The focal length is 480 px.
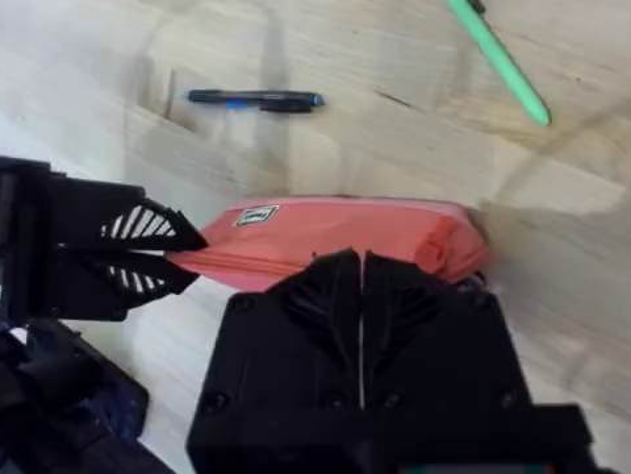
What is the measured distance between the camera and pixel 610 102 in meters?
0.271

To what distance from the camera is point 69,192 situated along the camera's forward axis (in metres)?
0.308

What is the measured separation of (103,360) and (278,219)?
1.117ft

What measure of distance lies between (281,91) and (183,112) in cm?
11.0

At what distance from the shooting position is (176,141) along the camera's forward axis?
1.504ft

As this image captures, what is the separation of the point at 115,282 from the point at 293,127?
0.575 feet

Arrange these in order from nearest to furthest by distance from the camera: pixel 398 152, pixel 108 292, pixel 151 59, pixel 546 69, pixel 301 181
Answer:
pixel 546 69
pixel 108 292
pixel 398 152
pixel 301 181
pixel 151 59

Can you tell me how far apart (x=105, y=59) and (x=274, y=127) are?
0.690ft

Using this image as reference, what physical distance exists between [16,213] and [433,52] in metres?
0.278

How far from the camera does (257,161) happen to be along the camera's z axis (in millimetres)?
415

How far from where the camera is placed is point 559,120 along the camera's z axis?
287 mm

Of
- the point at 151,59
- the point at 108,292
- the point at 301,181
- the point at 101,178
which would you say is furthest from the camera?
the point at 101,178

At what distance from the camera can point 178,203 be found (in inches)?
18.60

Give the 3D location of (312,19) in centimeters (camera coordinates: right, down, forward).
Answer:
(-0.2, -16.6, 36.5)

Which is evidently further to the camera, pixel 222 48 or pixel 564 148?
pixel 222 48

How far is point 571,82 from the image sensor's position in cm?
28.0

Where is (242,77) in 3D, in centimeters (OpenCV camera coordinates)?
(-6.0, -13.4, 40.7)

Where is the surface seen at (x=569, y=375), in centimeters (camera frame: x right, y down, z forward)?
(17.0, 9.3, 31.0)

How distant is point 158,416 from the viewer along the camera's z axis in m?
0.544

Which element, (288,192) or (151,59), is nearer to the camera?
(288,192)

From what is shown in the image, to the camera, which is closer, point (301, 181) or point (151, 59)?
point (301, 181)

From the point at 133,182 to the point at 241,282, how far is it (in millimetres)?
237

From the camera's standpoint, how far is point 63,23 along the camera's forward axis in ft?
1.681
